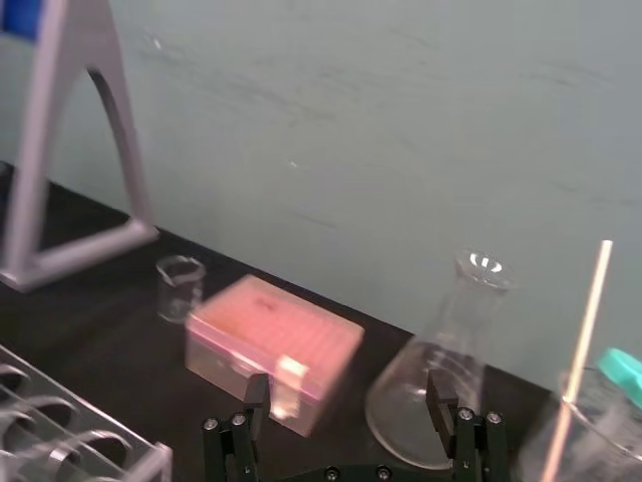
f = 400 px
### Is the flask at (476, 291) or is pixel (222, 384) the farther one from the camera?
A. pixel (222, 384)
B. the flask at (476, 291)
A. pixel (222, 384)

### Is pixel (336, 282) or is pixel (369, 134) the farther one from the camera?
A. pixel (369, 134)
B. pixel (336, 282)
B. pixel (336, 282)

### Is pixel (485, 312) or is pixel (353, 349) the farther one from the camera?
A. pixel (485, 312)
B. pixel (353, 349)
B. pixel (353, 349)

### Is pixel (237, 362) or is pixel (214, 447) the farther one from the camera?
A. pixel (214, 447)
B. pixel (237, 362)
B. pixel (237, 362)

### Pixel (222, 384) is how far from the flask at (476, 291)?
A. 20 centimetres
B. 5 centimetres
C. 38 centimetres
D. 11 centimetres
A. 20 centimetres

